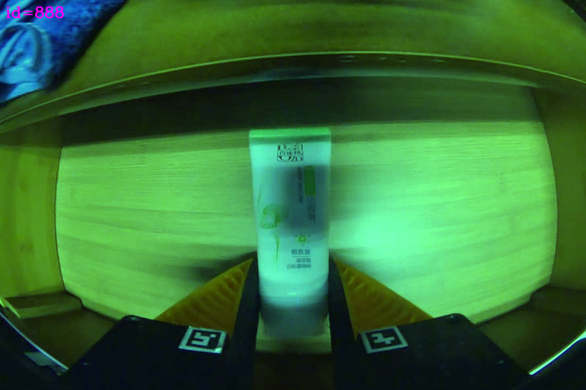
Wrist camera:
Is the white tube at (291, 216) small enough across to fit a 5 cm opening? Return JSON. {"result": true}
